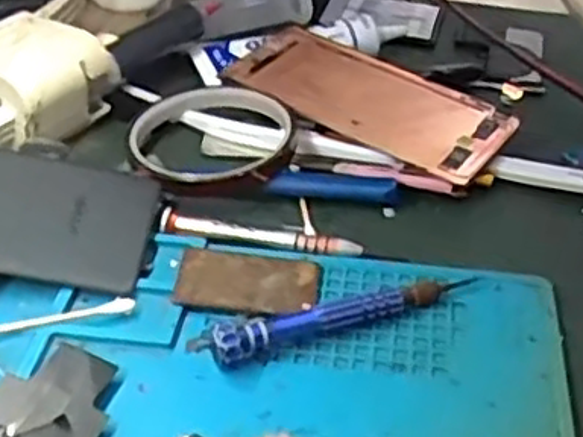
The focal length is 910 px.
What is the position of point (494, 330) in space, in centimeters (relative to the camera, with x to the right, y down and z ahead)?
(8.6, 4.7, 38.3)

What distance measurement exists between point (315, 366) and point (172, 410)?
5.9 cm

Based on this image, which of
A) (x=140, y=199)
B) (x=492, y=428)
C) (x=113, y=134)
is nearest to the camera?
(x=492, y=428)

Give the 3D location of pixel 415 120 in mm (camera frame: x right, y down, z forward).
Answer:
(67, -53, 490)

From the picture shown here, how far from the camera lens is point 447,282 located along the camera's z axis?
403 mm

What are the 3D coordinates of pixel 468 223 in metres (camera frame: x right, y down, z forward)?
(0.088, 0.003, 0.447)

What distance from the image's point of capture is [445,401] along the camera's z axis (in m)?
0.351

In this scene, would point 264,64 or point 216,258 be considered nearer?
point 216,258

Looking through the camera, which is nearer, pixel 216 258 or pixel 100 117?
pixel 216 258

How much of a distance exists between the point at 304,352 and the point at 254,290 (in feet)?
0.128

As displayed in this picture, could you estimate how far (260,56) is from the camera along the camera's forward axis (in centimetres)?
53.3

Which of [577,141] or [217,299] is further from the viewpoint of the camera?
[577,141]

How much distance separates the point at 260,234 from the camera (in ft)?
1.392

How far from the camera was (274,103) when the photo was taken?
0.492m

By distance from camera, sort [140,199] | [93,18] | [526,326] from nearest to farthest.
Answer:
[526,326], [140,199], [93,18]

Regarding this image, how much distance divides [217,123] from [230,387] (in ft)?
0.600

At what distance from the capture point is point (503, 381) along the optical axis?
14.06 inches

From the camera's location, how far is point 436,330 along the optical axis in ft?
1.251

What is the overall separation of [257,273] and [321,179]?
0.073 metres

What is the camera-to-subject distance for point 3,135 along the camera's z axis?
1.528ft

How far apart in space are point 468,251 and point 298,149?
11.0cm

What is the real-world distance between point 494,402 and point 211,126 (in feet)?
0.744

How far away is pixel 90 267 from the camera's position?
0.399m
